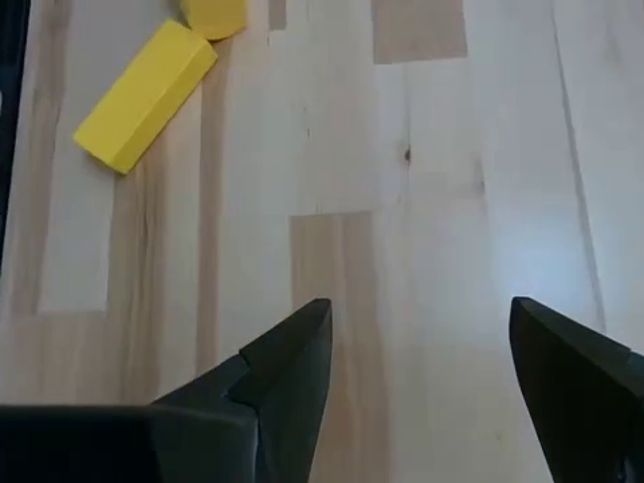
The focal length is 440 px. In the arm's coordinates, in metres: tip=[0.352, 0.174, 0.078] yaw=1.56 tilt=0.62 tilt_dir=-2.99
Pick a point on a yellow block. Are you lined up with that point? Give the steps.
Yellow block: at (130, 116)
Spot straight below the gripper: (420, 333)
Offset right in the picture ≈ -0.131 m
Offset up in the picture ≈ 0.097 m
Picture right, in the arm's axes = (cos(yaw), sin(yaw)) = (cos(1.56), sin(1.56)) = (0.011, 1.000)
Picture up, in the arm's axes = (-sin(yaw), cos(yaw)) = (-1.000, 0.011)
Move = offset right * picture right + offset up * picture up = -0.131 * (0.011, 1.000) + 0.097 * (-1.000, 0.011) = (-0.098, -0.130) m
Target = tip + move = (0.352, 0.174) + (-0.098, -0.130) = (0.254, 0.044) m
Distance to move = sqrt((-0.098)^2 + (-0.130)^2) = 0.163 m
Lined up (within 0.02 m)? 0.163 >= 0.02, so no
